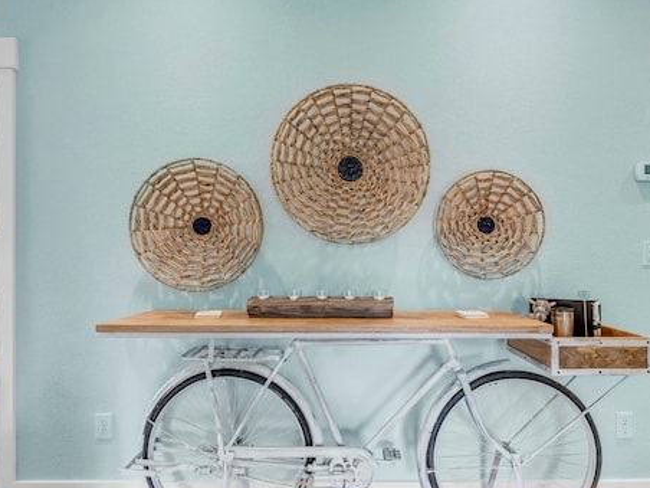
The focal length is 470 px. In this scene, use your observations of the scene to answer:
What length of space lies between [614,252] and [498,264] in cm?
53

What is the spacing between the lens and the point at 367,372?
2.02 m

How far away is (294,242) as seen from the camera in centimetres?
204

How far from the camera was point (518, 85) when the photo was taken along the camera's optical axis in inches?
80.2

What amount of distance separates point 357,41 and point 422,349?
53.4 inches

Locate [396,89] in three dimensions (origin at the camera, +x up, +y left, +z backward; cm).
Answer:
(66, -31, -204)

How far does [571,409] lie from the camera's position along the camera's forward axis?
1998 millimetres

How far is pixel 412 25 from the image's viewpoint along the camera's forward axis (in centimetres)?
205

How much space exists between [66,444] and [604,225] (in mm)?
2518

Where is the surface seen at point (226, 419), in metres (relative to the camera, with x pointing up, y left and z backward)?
(-0.75, 0.42, -2.00)

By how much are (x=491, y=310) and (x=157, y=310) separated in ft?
4.70

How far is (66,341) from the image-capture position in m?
2.06

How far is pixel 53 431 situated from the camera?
2.05 m

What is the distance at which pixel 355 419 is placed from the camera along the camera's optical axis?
2010mm

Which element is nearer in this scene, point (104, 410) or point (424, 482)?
point (424, 482)

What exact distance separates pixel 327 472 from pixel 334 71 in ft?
5.31

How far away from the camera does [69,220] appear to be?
2.08 metres

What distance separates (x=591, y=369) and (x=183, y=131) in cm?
185

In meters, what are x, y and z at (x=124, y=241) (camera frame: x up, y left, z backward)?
(0.01, 0.87, -2.07)
